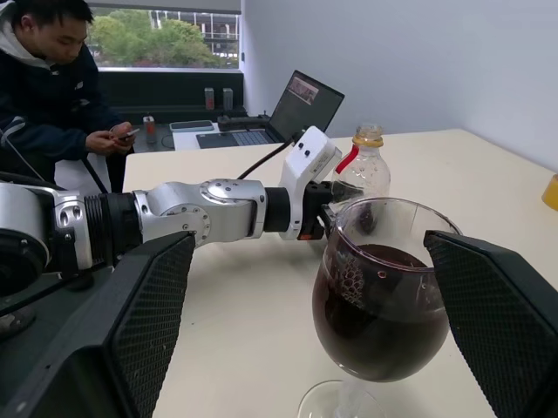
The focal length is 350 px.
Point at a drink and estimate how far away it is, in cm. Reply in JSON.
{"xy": [380, 320], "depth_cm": 15.4}
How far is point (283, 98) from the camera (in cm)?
118.6
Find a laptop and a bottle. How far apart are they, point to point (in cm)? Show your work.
Laptop: pixel (309, 104), depth ≈ 104.6 cm
Bottle: pixel (361, 176), depth ≈ 35.8 cm
Gap in the image plane ≈ 28.8 cm
Depth gap = 104.6 - 35.8 = 68.8 cm
Straight-line distance = √(gap in the image plane² + depth gap²) = √(28.8² + 68.8²) = 74.6 cm
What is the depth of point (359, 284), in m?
0.156
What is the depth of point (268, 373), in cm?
27.5
